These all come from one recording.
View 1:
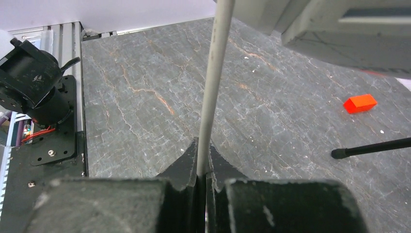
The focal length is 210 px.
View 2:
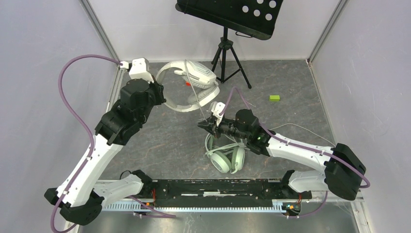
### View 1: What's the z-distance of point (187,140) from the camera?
About 39.0 centimetres.

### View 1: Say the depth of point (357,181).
About 35.9 centimetres.

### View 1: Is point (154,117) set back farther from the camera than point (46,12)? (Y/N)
N.

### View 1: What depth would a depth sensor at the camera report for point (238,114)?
About 42.6 centimetres.

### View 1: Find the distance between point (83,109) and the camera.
About 41.7 centimetres.

